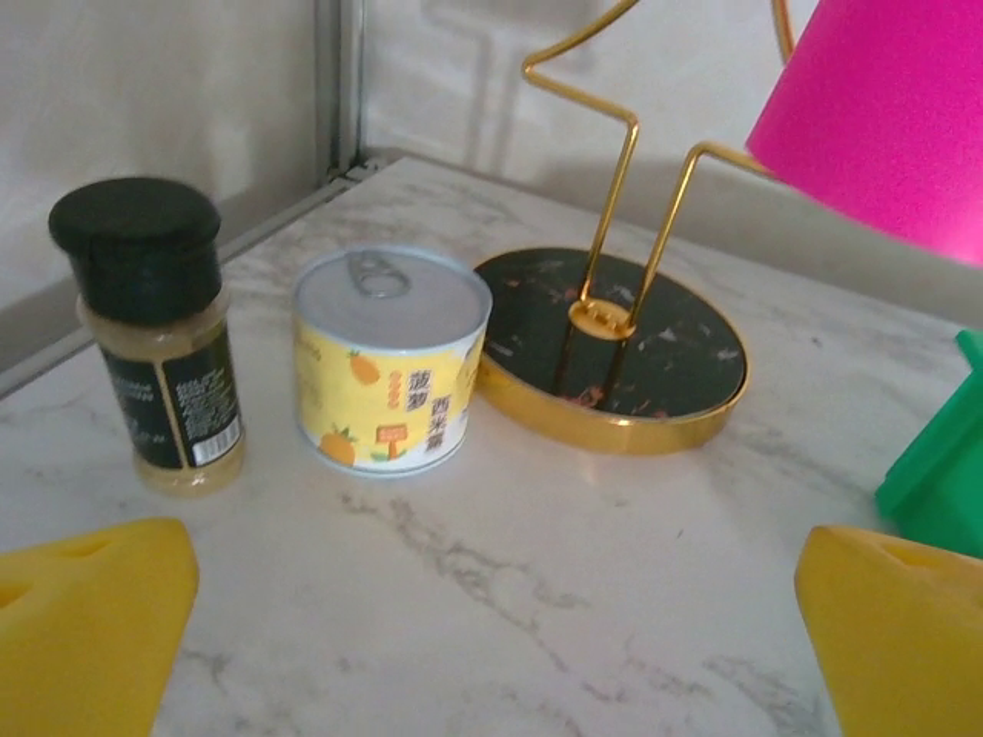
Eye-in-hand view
### Planning a pinch grasp: is the pineapple can narrower than the 14cm finger gap? Answer in JSON.
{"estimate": true}

### What is the true length of the pineapple can, not its size in pixels (cm)? Round it. Answer in JSON.
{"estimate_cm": 9}

### Work out how far the spice jar is from the camera's viewpoint. (Unit: cm) Round it. Answer in JSON.
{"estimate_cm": 17}

### How far off is the pineapple can from whoever took this picture (cm)? Round it. Answer in JSON.
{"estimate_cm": 20}

### The spice jar at (149, 330) to the gold-rimmed black stand at (615, 346), how far (cm)? Round it. Answer in JSON.
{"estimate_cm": 20}

